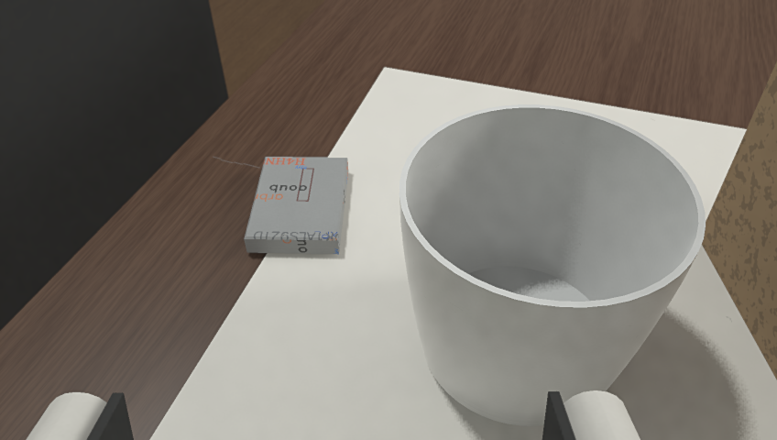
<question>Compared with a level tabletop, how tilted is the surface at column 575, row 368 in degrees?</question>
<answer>84 degrees</answer>
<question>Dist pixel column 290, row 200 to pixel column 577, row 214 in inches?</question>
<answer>4.7 inches</answer>
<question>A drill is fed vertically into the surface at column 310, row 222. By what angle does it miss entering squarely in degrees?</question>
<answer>0 degrees</answer>
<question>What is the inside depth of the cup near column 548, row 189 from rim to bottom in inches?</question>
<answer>2.8 inches</answer>
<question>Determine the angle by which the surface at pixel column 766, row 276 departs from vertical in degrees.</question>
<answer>0 degrees</answer>
